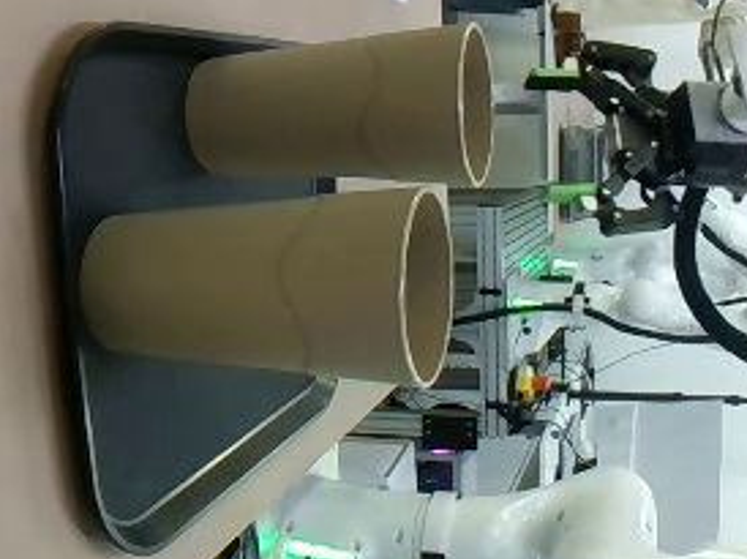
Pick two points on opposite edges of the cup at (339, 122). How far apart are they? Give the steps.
Physical size ≈ 6.8 cm
Endpoints: (339, 42), (339, 173)
Apparent size = 173 - 42 = 131 px
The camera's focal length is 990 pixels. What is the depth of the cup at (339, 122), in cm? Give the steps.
Distance = focal length * physical size / apparent size = 990 * 6.8 / 131 = 51.4 cm
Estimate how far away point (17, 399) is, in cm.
40.7
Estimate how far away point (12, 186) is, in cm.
39.5
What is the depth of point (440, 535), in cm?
101.5
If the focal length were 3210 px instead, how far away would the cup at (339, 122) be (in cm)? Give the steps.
Distance = focal length * physical size / apparent size = 3210 * 6.8 / 131 = 166.6 cm
